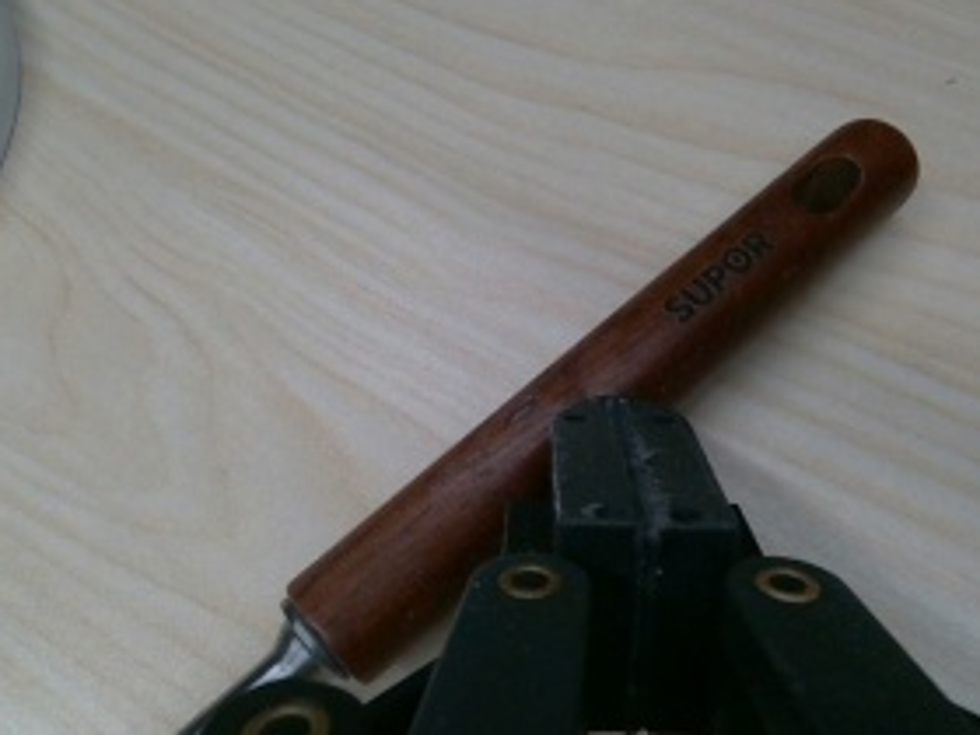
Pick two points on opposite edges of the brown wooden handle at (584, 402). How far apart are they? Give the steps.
Physical size: about 12.7 cm
Edges: (321, 639), (891, 127)
Apparent size = sqrt((891 - 321)^2 + (639 - 127)^2) = 766 px
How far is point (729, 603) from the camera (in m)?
0.069
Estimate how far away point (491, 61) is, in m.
0.169
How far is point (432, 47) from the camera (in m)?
0.173
